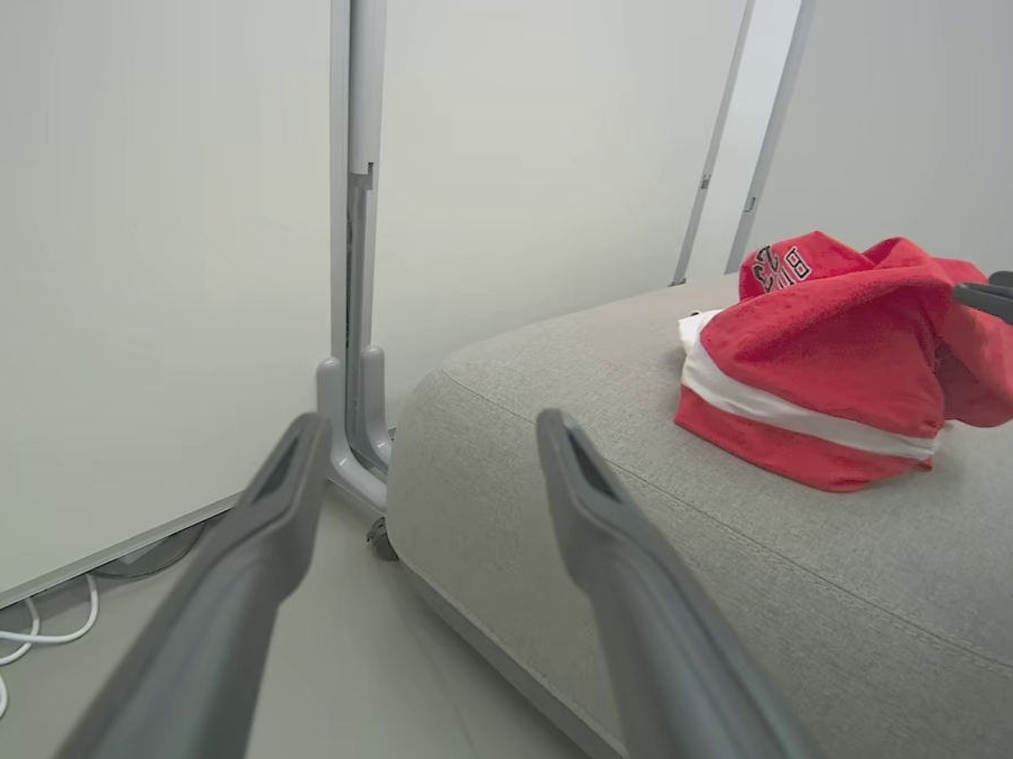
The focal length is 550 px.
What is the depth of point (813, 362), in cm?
35.5
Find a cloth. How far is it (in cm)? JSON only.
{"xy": [832, 371], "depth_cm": 34.9}
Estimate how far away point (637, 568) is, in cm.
6.3
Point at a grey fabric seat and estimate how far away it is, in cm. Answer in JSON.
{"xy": [917, 592], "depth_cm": 29.9}
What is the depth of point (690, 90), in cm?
118.7
